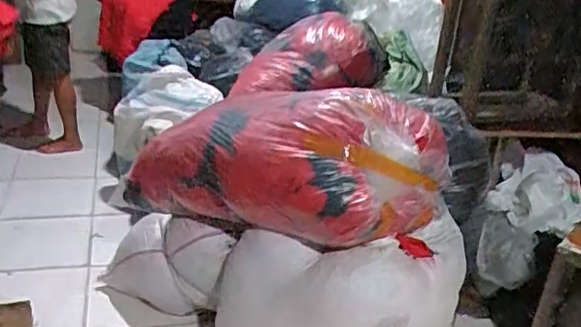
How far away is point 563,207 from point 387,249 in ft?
3.301

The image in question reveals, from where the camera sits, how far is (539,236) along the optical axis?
2107 millimetres

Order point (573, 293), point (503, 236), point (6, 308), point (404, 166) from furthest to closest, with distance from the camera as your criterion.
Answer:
point (6, 308) → point (503, 236) → point (573, 293) → point (404, 166)

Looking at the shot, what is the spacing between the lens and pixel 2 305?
2.365 metres

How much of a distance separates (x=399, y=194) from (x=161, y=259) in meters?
1.047

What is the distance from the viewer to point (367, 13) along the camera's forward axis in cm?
264.0

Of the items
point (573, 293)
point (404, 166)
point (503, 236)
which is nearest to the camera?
point (404, 166)

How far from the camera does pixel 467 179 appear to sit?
6.425 feet

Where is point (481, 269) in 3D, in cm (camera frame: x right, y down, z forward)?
(69.5, 38.4, 213.3)

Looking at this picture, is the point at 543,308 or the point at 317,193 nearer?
the point at 317,193

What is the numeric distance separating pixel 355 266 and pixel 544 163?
1045 millimetres

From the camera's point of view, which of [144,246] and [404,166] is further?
[144,246]

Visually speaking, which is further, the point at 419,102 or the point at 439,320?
the point at 419,102

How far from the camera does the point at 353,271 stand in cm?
153.3

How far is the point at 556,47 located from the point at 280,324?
1.355 m

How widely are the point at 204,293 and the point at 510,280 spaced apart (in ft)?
3.741

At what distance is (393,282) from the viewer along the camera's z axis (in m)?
1.502

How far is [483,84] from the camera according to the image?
2.176 meters

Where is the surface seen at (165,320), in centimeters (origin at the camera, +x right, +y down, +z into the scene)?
(-47.8, 60.1, 224.6)

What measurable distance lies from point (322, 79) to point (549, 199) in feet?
3.471

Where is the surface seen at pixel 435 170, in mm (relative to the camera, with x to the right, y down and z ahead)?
(382, 19, 1540)

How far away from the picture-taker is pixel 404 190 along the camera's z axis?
1.500 m

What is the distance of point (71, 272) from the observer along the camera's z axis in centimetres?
251.5
